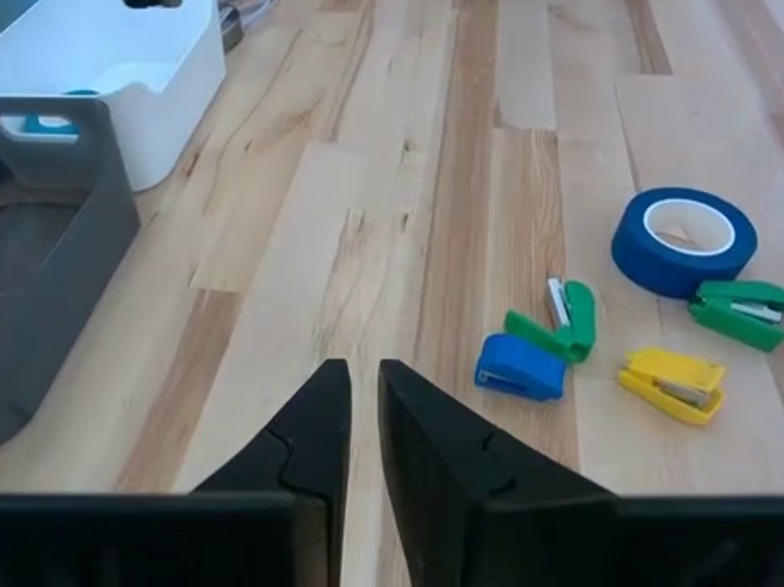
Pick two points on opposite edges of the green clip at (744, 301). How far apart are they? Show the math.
Actual size ≈ 2.9 cm
Opposite edges: (731, 336), (753, 280)
Size in pixels = √((753 - 731)² + (336 - 280)²) = 60 px
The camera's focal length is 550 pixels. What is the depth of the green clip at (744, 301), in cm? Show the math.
Depth = focal length · actual size / size in pixels = 550 · 2.9 / 60 = 26.6 cm
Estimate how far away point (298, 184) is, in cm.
38.0
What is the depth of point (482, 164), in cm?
37.3
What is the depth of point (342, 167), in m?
0.39
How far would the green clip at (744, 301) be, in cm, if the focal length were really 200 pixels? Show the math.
Depth = focal length · actual size / size in pixels = 200 · 2.9 / 60 = 9.7 cm
